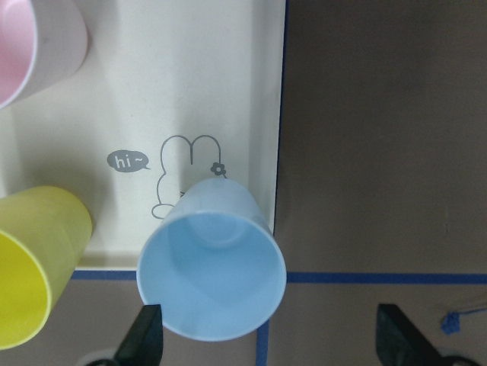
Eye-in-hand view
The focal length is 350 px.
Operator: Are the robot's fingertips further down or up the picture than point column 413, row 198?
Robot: down
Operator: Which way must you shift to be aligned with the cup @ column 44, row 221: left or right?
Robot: left
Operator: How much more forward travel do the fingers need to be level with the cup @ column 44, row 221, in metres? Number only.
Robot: 0.043
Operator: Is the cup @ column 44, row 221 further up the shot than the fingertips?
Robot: yes
